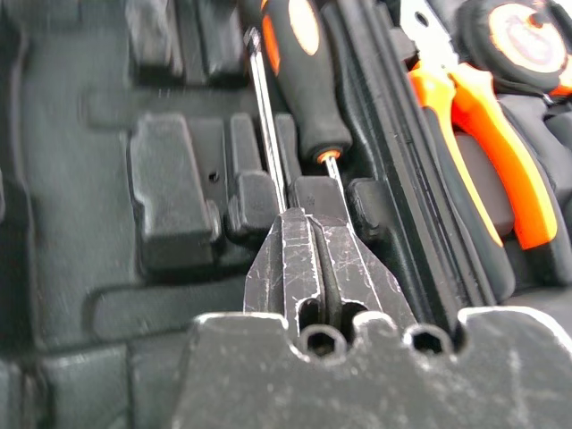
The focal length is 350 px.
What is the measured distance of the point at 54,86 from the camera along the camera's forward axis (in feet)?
0.411

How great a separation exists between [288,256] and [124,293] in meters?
0.060

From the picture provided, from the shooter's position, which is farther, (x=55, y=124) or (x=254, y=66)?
(x=254, y=66)

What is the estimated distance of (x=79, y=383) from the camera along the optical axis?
0.087 metres

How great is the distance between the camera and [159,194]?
10.5 centimetres

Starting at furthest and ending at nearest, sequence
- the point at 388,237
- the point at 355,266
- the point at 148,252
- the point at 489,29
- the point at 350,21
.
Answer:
the point at 489,29, the point at 350,21, the point at 388,237, the point at 148,252, the point at 355,266

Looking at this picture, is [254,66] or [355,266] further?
[254,66]

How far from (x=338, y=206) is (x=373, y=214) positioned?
14 mm

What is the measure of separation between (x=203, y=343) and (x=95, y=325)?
2.61 inches

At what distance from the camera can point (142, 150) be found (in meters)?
0.109

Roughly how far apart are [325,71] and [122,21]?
86 millimetres

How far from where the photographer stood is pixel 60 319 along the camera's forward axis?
96 mm

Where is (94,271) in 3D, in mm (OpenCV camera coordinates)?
(-57, 18, 106)

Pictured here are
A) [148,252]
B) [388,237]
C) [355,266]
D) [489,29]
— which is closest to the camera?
[355,266]

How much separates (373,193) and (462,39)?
10.9cm

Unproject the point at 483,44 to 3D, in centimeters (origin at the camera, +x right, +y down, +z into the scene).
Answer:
(10.0, -8.4, 17.4)

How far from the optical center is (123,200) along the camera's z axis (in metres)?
0.118

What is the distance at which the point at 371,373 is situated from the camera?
4.4cm

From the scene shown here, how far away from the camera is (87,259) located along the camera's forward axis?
107 mm

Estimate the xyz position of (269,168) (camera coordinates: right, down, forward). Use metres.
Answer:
(-0.005, -0.016, 0.124)

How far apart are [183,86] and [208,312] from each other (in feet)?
0.290

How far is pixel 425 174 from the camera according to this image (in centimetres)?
13.1

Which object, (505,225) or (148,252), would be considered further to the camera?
(505,225)
